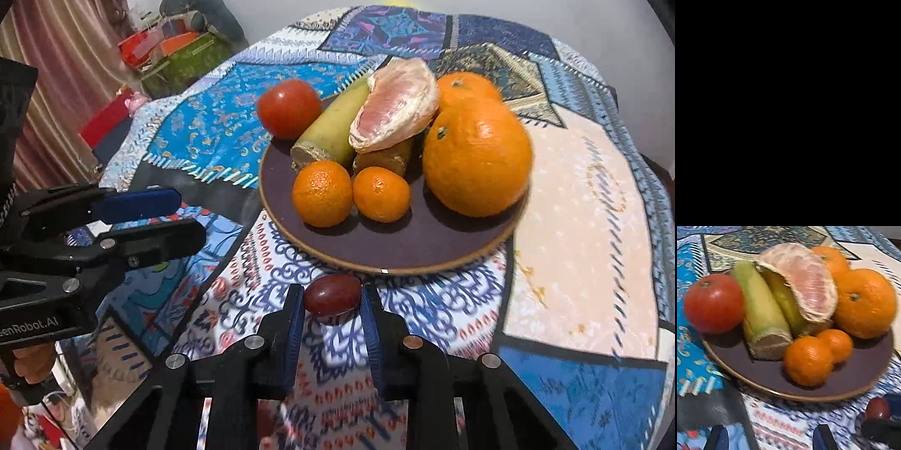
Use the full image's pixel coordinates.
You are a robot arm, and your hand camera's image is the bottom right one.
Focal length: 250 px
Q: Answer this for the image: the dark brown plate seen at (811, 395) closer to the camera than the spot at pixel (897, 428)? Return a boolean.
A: false
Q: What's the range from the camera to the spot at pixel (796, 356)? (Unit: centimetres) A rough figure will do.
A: Close to 18 cm.
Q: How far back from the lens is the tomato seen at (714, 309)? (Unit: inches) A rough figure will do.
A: 7 in or so.
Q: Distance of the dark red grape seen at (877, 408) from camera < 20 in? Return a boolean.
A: true
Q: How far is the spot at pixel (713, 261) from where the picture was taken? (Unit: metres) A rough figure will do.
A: Roughly 0.32 m.
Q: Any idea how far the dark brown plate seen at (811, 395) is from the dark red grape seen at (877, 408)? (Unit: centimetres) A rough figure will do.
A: It comes to 5 cm.
